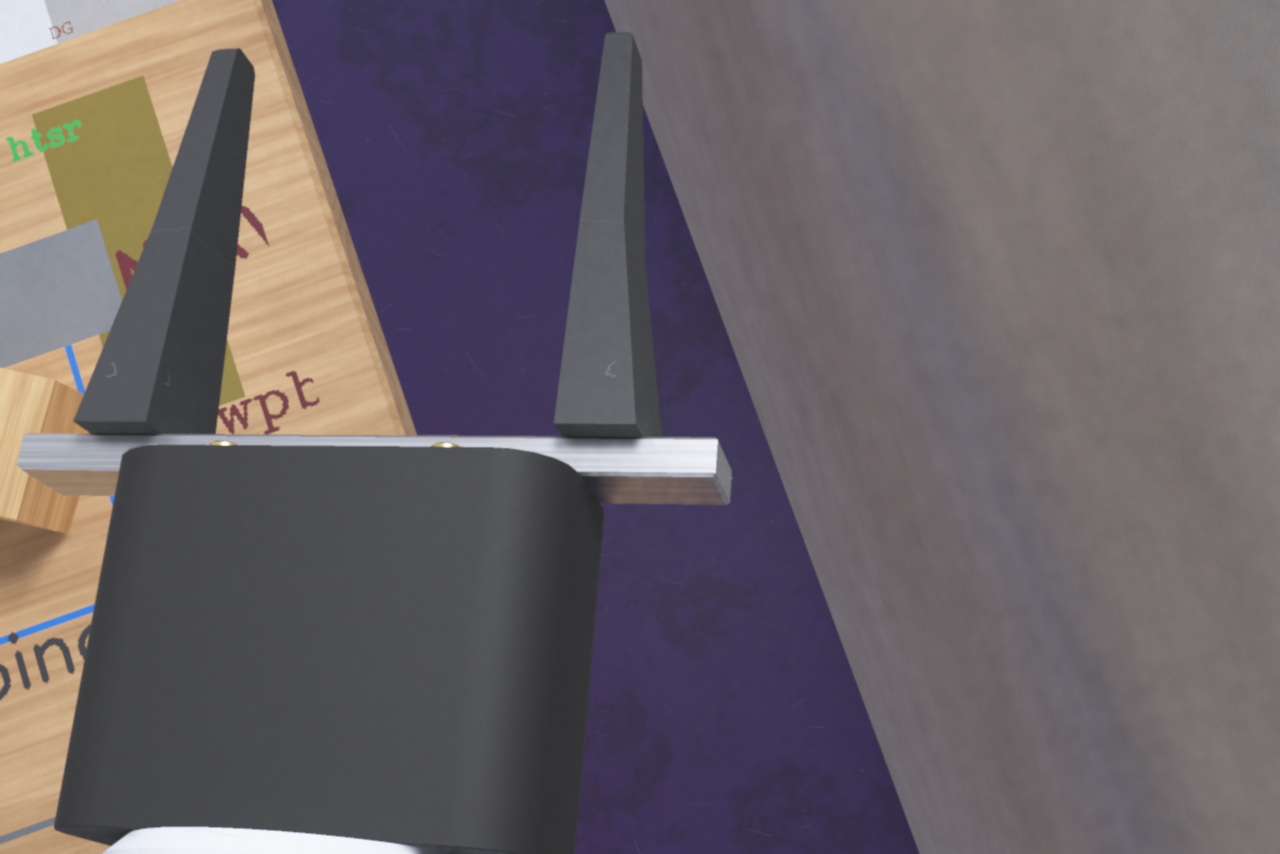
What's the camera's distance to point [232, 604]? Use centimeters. about 24.6 centimeters
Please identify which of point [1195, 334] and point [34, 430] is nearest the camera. point [1195, 334]
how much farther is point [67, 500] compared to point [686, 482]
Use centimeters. about 21.6 centimeters
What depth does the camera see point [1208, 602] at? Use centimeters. about 32.7 centimeters
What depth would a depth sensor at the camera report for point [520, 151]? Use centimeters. about 127.0 centimeters
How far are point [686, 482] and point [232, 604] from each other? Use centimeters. about 6.6 centimeters
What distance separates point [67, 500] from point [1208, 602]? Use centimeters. about 29.4 centimeters
